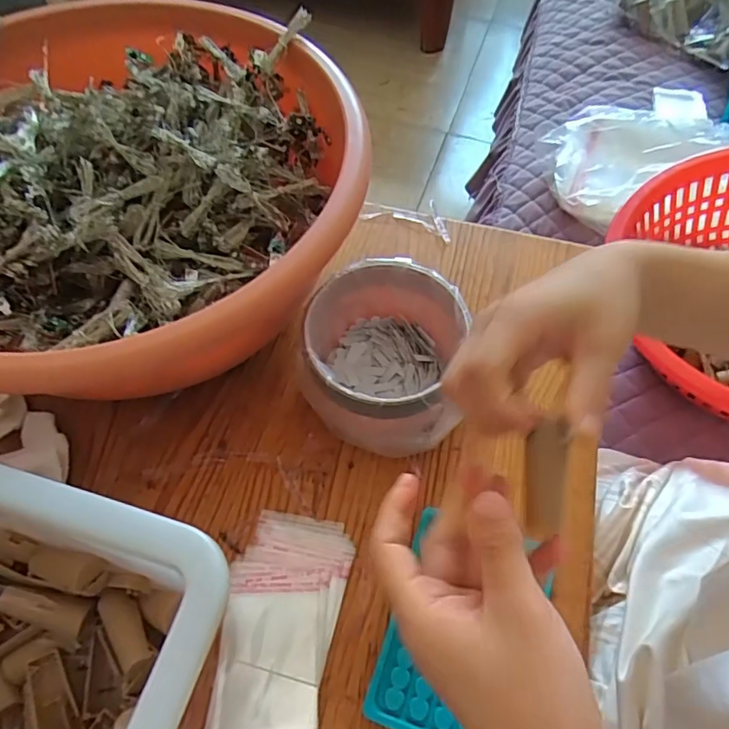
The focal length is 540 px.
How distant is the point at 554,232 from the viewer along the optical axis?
2.178ft

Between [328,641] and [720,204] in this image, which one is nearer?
[328,641]

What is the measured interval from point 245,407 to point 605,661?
12.24 inches

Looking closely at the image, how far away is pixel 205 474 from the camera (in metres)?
0.40

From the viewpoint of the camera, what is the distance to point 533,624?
0.649 feet

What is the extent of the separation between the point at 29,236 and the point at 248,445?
0.20 metres

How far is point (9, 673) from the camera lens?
1.035 ft

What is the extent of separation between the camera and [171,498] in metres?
0.40

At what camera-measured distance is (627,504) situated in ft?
1.34

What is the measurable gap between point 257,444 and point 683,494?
0.33 metres

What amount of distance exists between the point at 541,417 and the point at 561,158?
0.56 meters

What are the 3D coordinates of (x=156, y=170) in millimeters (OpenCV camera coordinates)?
(-145, -136, 386)

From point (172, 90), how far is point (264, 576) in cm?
35.0

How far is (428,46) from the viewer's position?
5.316 ft

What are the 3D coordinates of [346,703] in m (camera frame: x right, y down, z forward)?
(-0.010, 0.206, 0.334)

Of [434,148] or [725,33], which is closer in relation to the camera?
[725,33]

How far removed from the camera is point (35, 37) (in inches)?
17.27

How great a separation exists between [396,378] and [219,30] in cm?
32.7

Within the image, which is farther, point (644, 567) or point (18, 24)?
point (18, 24)

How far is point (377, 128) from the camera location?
1419 mm

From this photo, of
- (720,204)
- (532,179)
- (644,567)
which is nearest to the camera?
(644,567)

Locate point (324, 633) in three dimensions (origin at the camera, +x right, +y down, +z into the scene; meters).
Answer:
(-0.026, 0.174, 0.356)

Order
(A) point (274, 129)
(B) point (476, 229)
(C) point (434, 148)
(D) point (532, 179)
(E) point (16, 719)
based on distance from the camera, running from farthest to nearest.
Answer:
1. (C) point (434, 148)
2. (D) point (532, 179)
3. (B) point (476, 229)
4. (A) point (274, 129)
5. (E) point (16, 719)
